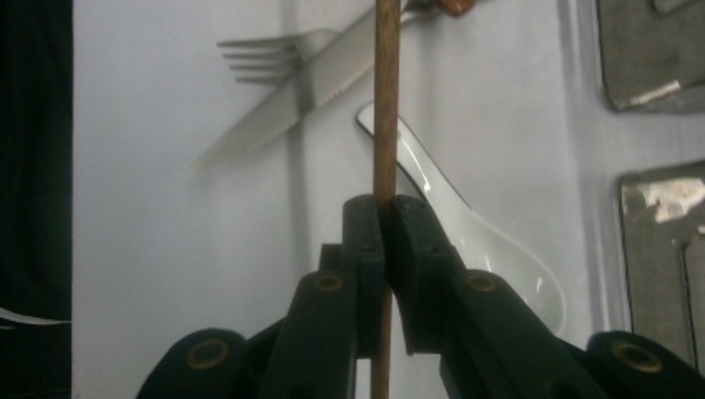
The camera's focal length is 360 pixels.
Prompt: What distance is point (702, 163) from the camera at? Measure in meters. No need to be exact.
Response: 0.16 m

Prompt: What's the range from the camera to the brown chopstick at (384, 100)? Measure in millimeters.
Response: 85 mm

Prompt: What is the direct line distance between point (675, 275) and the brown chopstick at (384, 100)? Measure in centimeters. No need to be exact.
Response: 18 cm

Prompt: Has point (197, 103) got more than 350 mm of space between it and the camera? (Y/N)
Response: N

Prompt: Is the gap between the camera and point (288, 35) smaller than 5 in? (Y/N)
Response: N

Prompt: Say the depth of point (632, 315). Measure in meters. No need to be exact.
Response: 0.19 m

